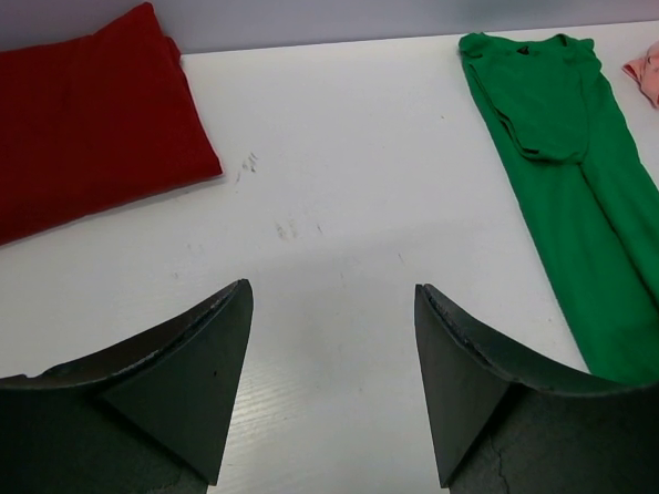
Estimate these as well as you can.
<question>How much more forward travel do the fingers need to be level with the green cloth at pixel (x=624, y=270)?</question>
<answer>19.1 cm.</answer>
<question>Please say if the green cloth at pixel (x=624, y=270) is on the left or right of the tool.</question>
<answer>Right.</answer>
